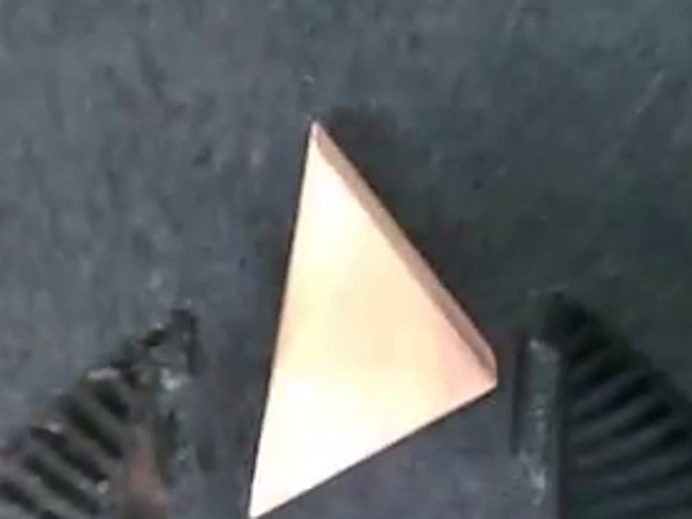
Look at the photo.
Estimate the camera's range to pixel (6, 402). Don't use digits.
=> fourteen centimetres
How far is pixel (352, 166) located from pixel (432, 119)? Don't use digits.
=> one centimetre
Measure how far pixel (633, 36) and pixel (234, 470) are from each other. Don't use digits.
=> seven centimetres
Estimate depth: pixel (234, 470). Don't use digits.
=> fifteen centimetres
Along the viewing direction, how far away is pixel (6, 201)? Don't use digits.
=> thirteen centimetres
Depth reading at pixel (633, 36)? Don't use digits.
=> twelve centimetres
